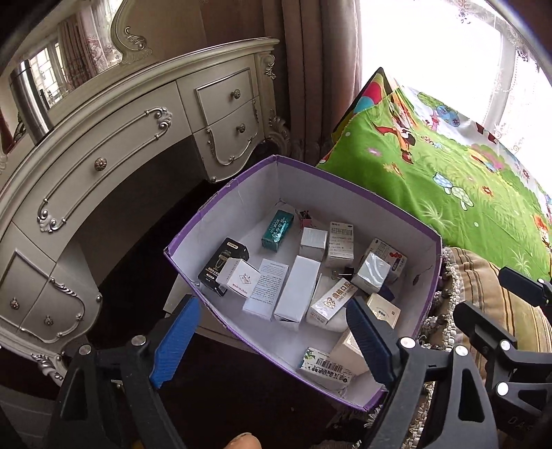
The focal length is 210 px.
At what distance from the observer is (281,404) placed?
63.3 centimetres

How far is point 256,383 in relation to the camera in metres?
0.688

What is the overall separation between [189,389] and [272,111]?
1.115m

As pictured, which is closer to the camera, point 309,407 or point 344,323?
point 344,323

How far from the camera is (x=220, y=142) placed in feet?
1.714

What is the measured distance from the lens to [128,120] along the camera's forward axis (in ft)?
1.000

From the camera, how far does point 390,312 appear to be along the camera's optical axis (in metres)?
0.236

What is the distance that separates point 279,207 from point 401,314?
0.294 meters

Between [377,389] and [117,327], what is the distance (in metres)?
1.113

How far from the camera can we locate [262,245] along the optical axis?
0.366 metres

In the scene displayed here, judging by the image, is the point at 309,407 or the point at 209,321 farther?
the point at 309,407

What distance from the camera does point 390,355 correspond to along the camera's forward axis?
0.196 ft

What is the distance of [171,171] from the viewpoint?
3.022 feet

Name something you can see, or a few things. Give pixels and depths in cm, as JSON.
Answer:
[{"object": "silver carton", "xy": [371, 271], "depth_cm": 26.6}, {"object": "small cartons", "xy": [297, 290], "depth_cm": 25.8}, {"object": "purple cardboard box", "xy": [352, 183], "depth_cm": 28.6}]

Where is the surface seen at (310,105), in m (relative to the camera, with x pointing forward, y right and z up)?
(0.618, 0.132, 0.456)

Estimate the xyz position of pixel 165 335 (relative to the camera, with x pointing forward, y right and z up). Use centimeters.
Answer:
(7.1, -4.2, -3.9)

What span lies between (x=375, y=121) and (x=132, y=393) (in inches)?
18.70

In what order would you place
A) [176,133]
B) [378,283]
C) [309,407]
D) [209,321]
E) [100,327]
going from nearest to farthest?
[378,283]
[209,321]
[176,133]
[309,407]
[100,327]
